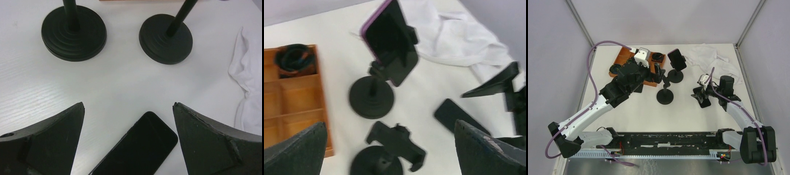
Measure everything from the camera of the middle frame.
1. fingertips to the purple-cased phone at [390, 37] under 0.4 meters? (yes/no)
yes
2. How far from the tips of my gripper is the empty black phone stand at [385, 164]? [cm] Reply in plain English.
The Euclidean distance from the gripper fingertips to the empty black phone stand at [385, 164] is 19.8 centimeters.
